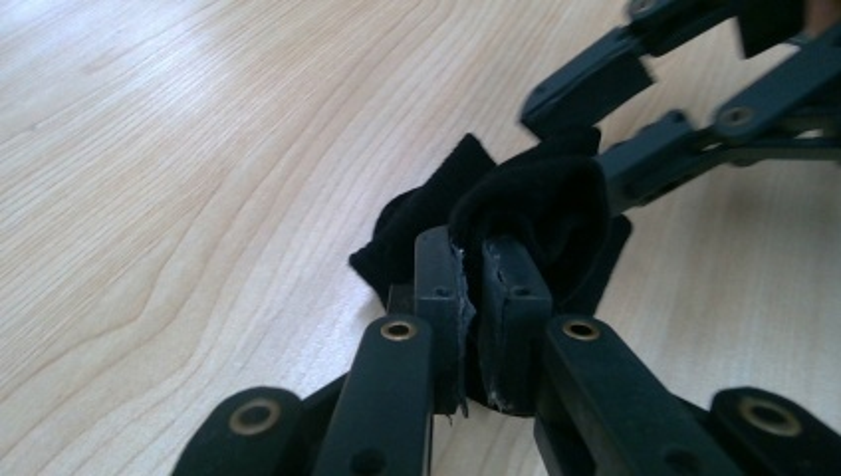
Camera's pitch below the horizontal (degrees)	61
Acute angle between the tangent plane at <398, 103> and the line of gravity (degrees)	90
